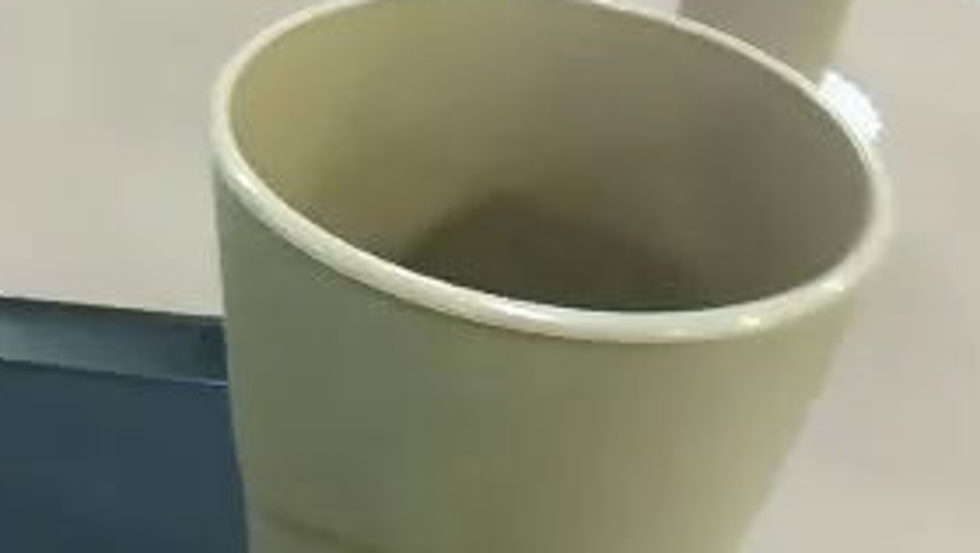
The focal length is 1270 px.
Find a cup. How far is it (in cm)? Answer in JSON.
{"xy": [554, 239], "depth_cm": 20.5}
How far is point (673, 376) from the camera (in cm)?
12.4
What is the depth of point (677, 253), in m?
0.195
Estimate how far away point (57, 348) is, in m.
0.352
